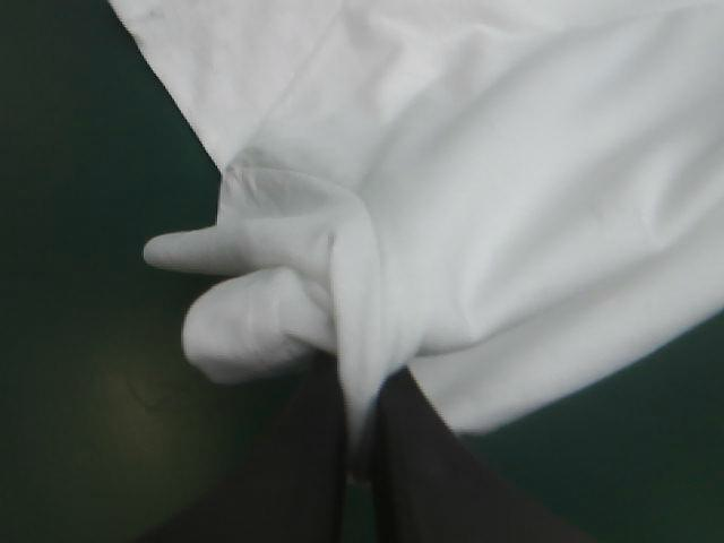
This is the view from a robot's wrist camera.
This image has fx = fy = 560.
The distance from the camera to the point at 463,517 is 2.5 in.
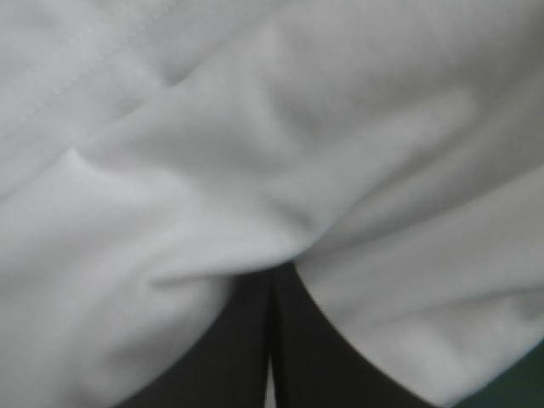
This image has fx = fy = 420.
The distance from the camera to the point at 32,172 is 3.8 in.
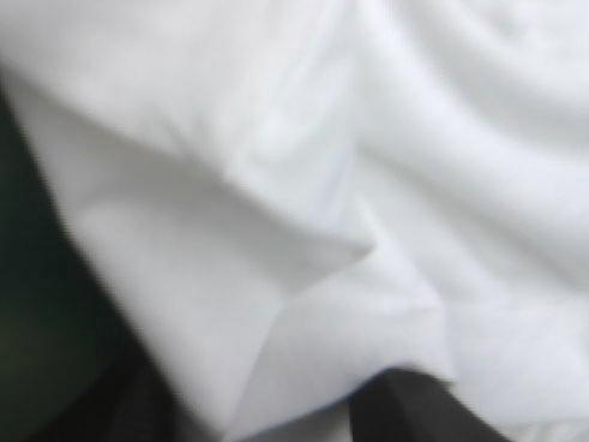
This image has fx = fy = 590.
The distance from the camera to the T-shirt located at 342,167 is 4.4 in.
